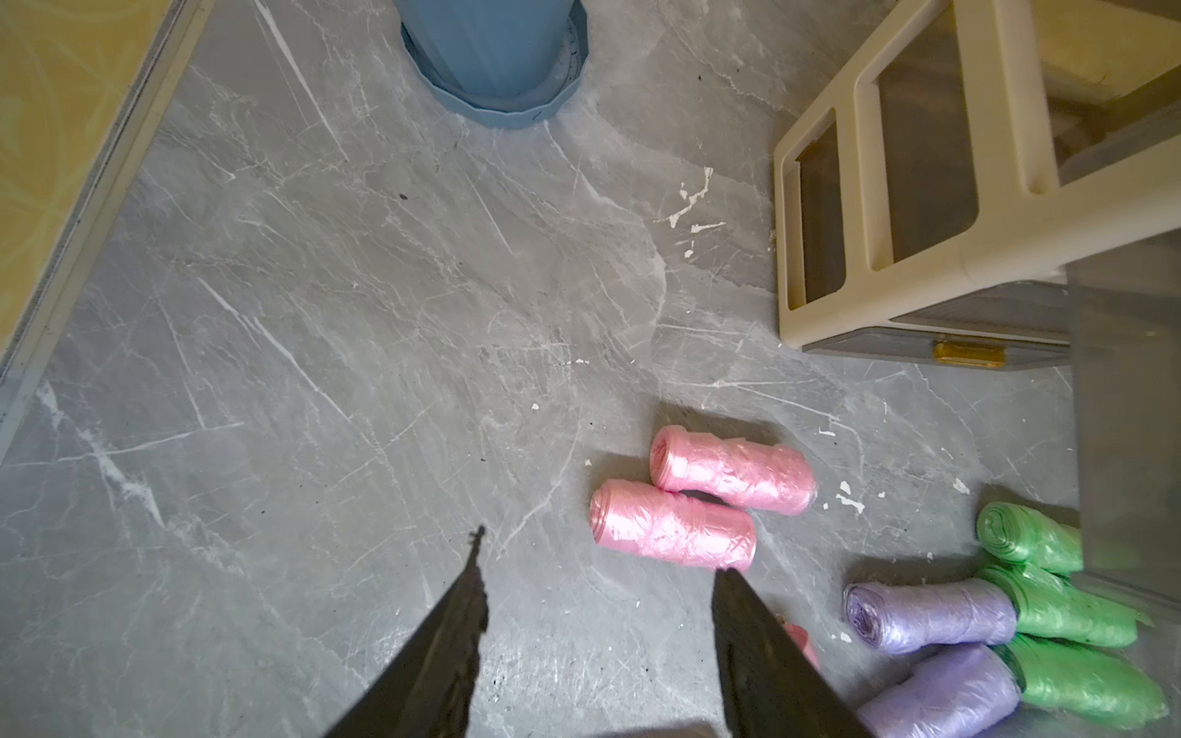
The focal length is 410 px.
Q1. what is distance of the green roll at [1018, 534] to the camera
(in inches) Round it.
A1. 11 in

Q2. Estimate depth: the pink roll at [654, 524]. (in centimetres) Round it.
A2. 24 cm

